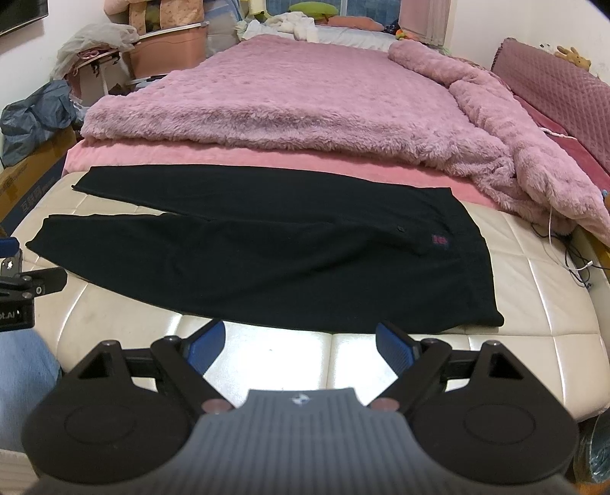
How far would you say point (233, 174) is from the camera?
561 millimetres

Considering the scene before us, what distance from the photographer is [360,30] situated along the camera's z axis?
180.0 cm

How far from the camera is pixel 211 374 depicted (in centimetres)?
31.0

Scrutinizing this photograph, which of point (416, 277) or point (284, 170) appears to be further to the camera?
point (284, 170)

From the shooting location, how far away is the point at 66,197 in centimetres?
53.7

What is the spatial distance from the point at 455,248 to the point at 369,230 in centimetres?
16.8

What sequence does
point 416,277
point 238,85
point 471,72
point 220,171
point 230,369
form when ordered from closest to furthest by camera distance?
1. point 230,369
2. point 416,277
3. point 220,171
4. point 238,85
5. point 471,72

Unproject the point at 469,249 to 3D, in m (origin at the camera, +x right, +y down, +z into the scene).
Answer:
(0.301, -0.015, 0.448)

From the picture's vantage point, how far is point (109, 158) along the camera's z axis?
2.009ft

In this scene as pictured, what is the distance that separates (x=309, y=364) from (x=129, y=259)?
13.20 inches

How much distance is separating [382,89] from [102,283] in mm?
1059

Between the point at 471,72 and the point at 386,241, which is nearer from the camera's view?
the point at 386,241

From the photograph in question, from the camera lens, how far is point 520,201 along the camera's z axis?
53.4 cm

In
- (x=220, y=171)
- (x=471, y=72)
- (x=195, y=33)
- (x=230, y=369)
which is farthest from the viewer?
(x=195, y=33)

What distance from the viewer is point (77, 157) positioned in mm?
625

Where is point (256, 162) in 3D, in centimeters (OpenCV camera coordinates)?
(-10.3, -21.5, 60.5)

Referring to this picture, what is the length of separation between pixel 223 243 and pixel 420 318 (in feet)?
1.032

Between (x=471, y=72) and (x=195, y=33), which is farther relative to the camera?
(x=195, y=33)

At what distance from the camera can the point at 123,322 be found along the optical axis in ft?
1.127

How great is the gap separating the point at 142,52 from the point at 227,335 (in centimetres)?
222.5

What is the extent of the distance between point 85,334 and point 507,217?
871 millimetres

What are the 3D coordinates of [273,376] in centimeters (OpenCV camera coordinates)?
(-3.4, 14.1, 31.5)

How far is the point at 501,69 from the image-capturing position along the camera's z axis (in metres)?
1.460
